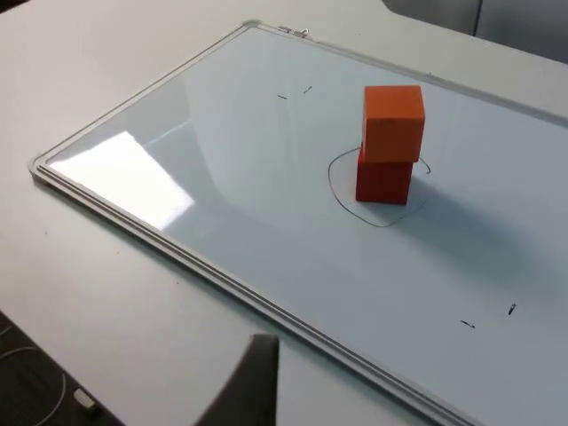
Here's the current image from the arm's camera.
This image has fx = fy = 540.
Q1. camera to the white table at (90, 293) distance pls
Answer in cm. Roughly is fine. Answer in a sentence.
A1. The estimated depth of the white table at (90, 293) from the camera is 49 centimetres.

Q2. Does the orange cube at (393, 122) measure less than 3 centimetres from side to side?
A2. Nope.

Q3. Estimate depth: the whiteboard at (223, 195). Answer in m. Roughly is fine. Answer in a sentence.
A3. The z-distance from the camera to the whiteboard at (223, 195) is 0.55 metres.

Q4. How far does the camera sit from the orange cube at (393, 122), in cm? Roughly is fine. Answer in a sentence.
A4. In camera coordinates, the orange cube at (393, 122) has a depth of 46 centimetres.

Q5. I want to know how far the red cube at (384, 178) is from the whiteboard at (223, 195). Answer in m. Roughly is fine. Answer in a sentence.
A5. The distance from the red cube at (384, 178) to the whiteboard at (223, 195) is 0.16 metres.

